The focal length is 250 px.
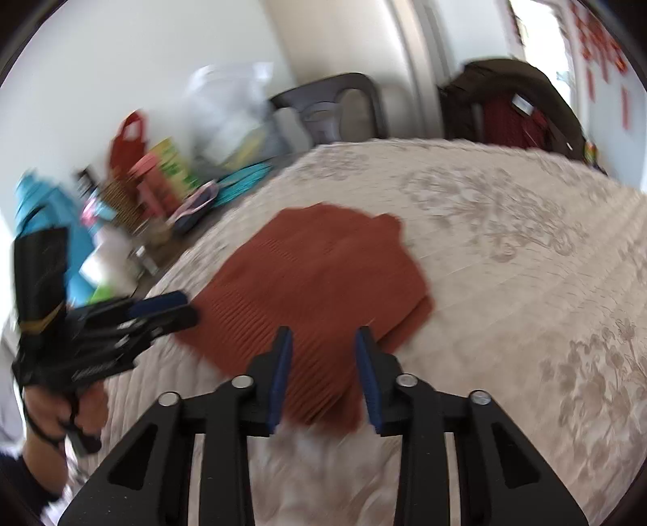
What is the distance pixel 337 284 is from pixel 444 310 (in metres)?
0.09

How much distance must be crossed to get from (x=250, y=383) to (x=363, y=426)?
0.10m

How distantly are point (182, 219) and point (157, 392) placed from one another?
1.282ft

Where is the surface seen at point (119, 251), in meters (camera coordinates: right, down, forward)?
(-0.398, -0.041, 0.369)

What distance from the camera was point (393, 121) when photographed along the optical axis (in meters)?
0.85

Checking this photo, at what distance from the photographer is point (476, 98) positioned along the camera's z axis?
2.088ft

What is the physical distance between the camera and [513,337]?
0.14m

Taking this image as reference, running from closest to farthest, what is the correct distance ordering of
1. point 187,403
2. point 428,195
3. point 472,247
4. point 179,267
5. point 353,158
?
point 187,403 < point 472,247 < point 428,195 < point 179,267 < point 353,158

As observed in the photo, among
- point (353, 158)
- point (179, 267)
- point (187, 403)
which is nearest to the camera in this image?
point (187, 403)

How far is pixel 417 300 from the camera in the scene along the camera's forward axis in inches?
6.45

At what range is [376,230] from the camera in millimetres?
217

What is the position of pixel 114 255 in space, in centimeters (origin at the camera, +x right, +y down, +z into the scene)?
(-39.8, -3.3, 35.5)

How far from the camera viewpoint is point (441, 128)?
0.78 meters

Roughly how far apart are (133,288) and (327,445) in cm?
45.0

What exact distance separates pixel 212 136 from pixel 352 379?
73.5cm

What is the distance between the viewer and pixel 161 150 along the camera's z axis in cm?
57.4

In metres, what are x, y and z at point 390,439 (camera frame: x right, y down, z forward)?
(0.041, 0.101, 0.122)

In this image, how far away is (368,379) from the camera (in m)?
0.08

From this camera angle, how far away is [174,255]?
417 millimetres

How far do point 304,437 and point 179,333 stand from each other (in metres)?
0.14

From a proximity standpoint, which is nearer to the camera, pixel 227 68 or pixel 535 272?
pixel 535 272

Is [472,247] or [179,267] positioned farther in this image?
[179,267]

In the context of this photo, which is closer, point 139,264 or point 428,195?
point 428,195
